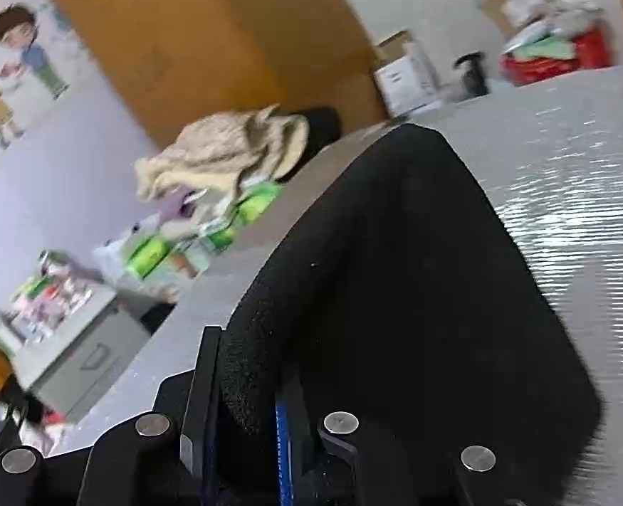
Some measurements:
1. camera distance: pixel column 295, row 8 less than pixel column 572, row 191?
Nope
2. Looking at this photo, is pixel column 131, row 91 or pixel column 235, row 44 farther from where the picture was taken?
Probably pixel column 131, row 91.
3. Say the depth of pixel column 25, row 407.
About 102.8 centimetres from the camera.
